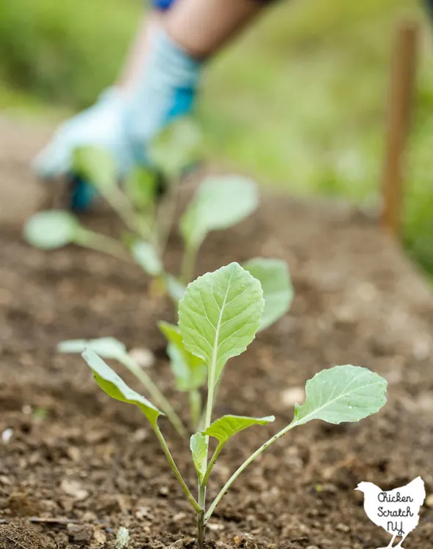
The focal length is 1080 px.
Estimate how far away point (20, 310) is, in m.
1.030
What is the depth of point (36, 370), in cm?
92.4
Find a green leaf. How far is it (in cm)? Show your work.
Pixel: (220, 315)
Opposite edges: (209, 381), (237, 264)
Apparent size = √((237 - 209)² + (381 - 264)²) = 120 px
Real size ≈ 7.9 cm
Depth = focal length × real size / apparent size = 1080 × 7.9 / 120 = 71.1 cm
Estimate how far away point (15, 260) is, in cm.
115.0
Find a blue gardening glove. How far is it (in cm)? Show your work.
Pixel: (125, 118)
Opposite edges: (43, 178), (193, 59)
Apparent size = √((193 - 43)² + (178 - 59)²) = 191 px
Real size ≈ 22.1 cm
Depth = focal length × real size / apparent size = 1080 × 22.1 / 191 = 125.0 cm
